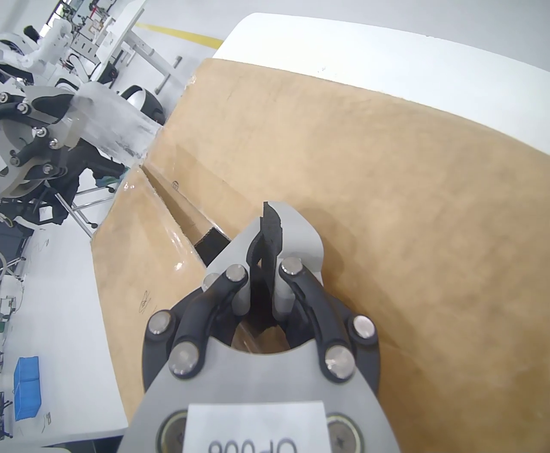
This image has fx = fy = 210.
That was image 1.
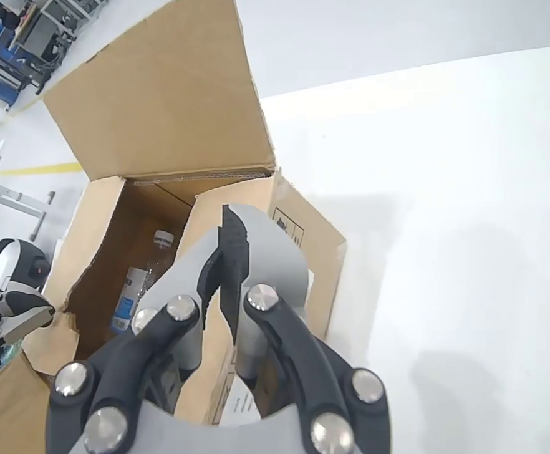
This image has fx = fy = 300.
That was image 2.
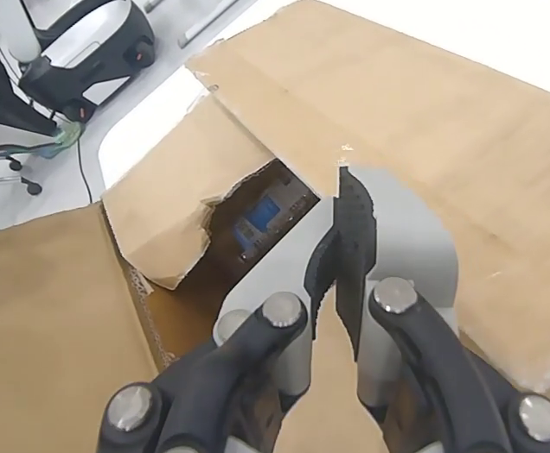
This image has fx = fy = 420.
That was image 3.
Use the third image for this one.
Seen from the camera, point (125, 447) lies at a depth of 7 centimeters.
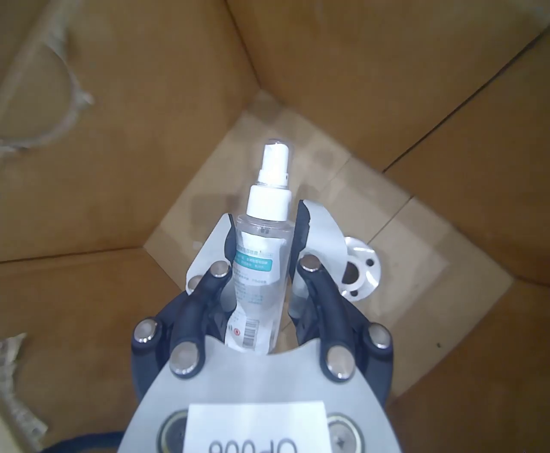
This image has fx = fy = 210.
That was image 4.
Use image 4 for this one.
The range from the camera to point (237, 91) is 21 centimeters.
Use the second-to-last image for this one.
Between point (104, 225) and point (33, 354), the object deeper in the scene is point (104, 225).
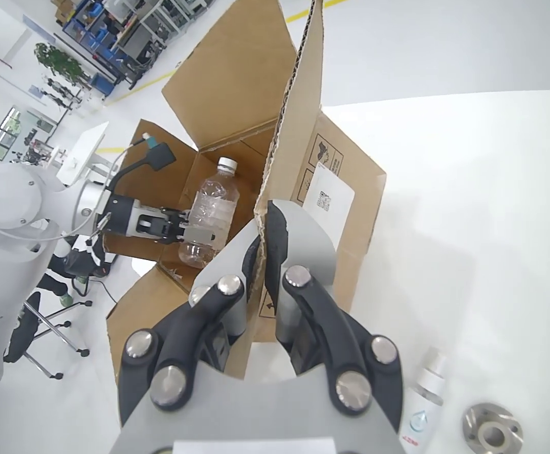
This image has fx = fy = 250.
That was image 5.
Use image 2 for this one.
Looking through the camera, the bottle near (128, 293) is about 40 centimeters away.
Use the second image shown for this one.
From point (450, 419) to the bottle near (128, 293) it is 39 centimeters.
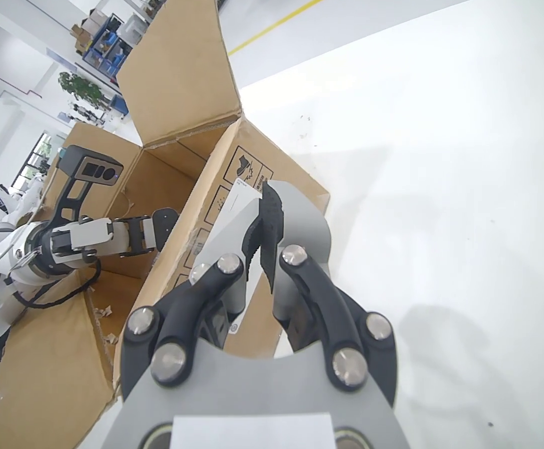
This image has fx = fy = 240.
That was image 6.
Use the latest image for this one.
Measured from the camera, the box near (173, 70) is 23 centimeters away.
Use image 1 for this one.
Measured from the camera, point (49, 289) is 236 centimeters away.
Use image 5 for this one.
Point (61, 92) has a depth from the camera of 530 centimeters.
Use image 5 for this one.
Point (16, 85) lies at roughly 495 centimeters from the camera.
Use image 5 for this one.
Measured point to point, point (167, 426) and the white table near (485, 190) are 44 centimeters apart.
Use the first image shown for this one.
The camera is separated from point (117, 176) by 190 centimeters.
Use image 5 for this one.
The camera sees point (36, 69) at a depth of 496 centimeters.
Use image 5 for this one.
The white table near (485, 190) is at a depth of 33 centimeters.
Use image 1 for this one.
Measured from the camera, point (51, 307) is 222 centimeters away.
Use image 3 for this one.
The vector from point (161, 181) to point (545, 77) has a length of 36 centimeters.
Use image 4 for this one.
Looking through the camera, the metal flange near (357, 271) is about 18 centimeters away.
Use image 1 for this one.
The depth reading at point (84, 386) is 151 centimeters.
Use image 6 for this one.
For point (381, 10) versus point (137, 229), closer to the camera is point (137, 229).
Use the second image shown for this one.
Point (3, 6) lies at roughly 373 centimeters from the camera.
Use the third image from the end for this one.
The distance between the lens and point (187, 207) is 23 centimeters.
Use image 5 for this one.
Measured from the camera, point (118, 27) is 422 centimeters away.
